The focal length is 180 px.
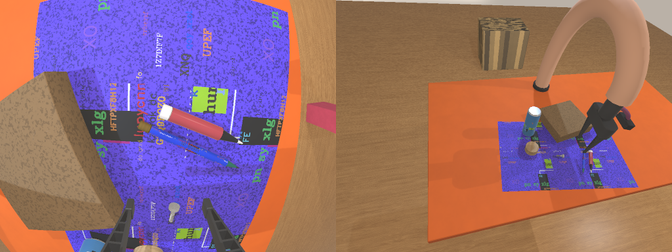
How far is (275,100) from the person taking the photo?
18.7 cm

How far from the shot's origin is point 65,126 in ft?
0.481

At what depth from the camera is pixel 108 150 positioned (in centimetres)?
19.7

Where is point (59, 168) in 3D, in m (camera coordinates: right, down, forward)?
(-0.110, 0.045, 0.152)

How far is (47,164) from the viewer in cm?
15.1

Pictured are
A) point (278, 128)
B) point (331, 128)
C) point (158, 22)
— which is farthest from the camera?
point (331, 128)

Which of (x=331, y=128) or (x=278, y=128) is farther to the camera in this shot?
(x=331, y=128)

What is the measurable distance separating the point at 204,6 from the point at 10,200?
366 mm

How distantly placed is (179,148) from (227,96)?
8.1cm

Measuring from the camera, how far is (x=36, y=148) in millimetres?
146

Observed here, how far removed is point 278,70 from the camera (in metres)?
0.177

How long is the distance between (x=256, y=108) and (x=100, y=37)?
19.4cm

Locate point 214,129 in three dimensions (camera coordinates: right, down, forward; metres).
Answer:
(0.048, 0.004, 0.179)

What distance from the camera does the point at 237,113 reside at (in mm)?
190

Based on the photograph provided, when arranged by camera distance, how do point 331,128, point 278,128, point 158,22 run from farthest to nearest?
1. point 331,128
2. point 278,128
3. point 158,22

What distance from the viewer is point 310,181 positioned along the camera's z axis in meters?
1.393

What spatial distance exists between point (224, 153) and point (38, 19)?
0.289 meters

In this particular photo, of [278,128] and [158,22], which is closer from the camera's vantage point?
[158,22]

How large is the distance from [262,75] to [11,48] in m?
0.327

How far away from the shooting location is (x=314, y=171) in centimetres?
136.1

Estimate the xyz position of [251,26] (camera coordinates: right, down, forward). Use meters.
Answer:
(0.097, -0.113, 0.163)

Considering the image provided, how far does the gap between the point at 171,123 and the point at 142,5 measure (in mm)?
134
